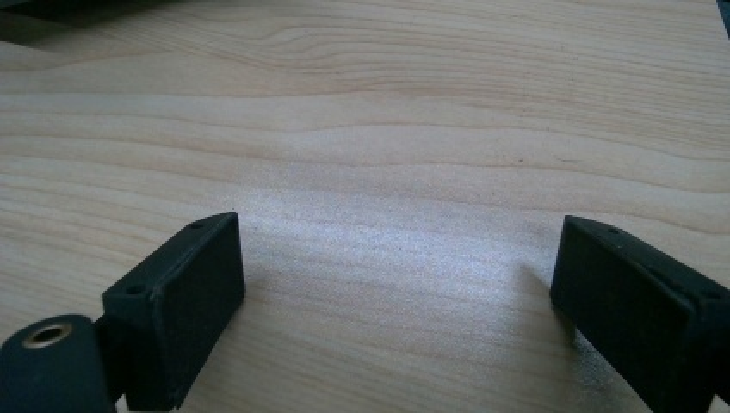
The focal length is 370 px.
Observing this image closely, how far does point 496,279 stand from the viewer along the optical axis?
103 mm

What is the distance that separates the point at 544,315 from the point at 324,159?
0.258 ft

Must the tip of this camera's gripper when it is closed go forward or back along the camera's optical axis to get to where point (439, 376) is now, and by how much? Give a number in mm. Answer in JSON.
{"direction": "back", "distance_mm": 20}

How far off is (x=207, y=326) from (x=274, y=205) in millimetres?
47

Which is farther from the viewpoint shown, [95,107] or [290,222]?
[95,107]

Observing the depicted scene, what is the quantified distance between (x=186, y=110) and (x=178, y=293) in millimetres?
88

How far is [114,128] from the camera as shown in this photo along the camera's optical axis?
0.127 metres

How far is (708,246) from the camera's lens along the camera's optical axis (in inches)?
4.23

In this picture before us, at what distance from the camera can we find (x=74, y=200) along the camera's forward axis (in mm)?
114

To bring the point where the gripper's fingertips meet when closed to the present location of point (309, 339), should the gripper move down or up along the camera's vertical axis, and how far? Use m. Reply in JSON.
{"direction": "down", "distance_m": 0.026}

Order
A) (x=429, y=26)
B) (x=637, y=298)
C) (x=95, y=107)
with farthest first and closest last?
(x=429, y=26) → (x=95, y=107) → (x=637, y=298)

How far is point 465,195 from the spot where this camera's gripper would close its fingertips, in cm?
2.6

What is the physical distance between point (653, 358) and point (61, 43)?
209 mm

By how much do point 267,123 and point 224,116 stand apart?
16mm

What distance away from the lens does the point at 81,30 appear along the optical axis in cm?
15.1

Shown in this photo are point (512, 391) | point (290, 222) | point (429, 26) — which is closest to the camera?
point (512, 391)

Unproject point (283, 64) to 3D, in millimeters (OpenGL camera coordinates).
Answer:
(-30, 54, -141)

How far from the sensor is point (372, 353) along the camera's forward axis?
0.094m

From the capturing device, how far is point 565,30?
0.151 meters

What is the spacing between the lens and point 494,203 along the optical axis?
0.114 meters

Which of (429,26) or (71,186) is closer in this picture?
(71,186)

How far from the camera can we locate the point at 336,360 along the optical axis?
0.093 metres

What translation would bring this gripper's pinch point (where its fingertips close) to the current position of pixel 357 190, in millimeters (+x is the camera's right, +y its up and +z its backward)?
(-11, 14, -4)

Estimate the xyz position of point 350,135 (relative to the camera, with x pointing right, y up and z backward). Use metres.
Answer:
(-0.004, 0.024, -0.126)

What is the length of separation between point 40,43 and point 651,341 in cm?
21.4

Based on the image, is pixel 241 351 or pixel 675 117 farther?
pixel 675 117

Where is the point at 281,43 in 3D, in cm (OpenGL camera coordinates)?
(-3.2, 6.5, -14.7)
